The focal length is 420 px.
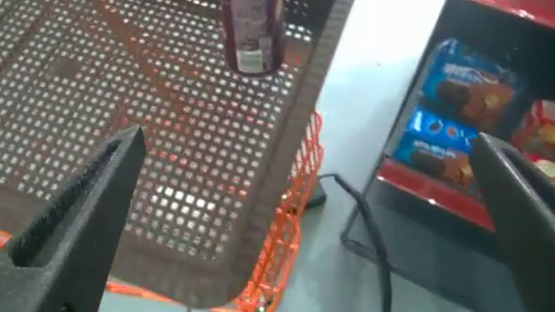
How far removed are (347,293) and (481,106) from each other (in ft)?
2.02

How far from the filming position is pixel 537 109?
0.65m

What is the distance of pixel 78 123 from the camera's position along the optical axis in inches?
16.38

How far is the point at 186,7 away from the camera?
484 millimetres

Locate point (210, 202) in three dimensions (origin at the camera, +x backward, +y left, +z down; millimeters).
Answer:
(-375, 61, 42)

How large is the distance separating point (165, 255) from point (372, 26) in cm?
135.0

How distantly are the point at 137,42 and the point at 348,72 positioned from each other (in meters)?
1.06

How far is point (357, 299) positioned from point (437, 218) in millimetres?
305

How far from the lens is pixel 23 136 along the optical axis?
0.41 metres

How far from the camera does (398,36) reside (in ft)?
4.86

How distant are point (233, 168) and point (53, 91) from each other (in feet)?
0.70

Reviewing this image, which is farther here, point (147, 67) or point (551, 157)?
point (551, 157)

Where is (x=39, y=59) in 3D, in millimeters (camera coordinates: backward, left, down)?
(-452, 260, -105)

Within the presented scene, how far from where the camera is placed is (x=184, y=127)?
0.41 meters

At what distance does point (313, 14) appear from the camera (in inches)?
18.04

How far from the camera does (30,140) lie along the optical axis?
1.340ft

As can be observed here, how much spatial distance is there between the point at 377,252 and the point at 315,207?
0.22 m

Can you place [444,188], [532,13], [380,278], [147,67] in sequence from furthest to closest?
[380,278]
[444,188]
[147,67]
[532,13]

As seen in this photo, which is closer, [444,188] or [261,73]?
[261,73]

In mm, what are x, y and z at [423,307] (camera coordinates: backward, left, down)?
(-1081, -383, 397)

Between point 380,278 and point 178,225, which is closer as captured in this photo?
point 178,225

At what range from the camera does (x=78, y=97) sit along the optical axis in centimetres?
42.9

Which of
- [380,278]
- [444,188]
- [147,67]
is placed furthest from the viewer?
[380,278]
